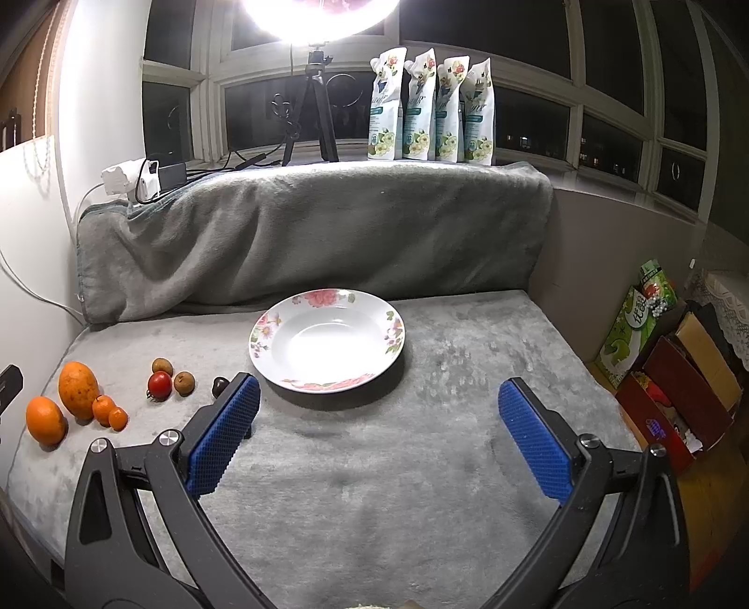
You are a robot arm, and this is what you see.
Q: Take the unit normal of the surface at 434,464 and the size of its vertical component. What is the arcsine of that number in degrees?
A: 90°
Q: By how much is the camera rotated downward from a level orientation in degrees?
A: 34°
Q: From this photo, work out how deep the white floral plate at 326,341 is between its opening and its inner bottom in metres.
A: 0.026 m
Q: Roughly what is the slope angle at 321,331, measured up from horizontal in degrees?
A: 8°
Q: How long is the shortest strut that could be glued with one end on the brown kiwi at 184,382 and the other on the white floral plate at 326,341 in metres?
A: 0.078 m
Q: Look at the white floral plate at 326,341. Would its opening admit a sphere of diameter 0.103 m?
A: Yes
